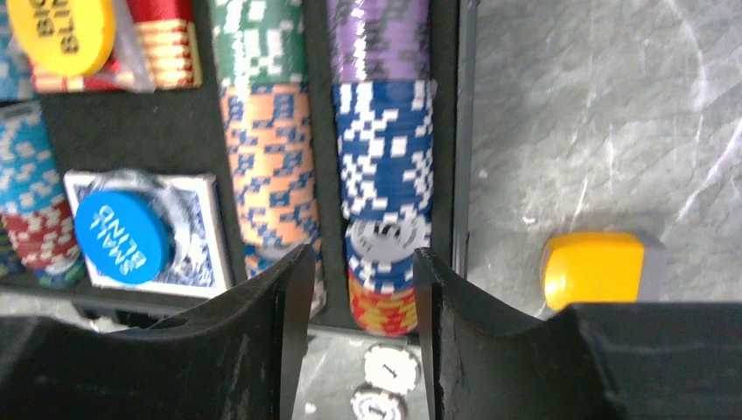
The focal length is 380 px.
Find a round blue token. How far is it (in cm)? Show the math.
Position in the image: (119, 227)
Endpoints: (90, 195), (154, 277)
Apparent size = √((154 - 90)² + (277 - 195)²) = 104 px
Actual size ≈ 4.9 cm
Depth = focal length · actual size / apparent size = 380 · 4.9 / 104 = 17.9 cm
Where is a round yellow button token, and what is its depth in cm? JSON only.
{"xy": [63, 28], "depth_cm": 15.4}
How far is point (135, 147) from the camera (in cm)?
19.0
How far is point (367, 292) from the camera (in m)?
0.173
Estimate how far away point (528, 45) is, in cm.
18.3
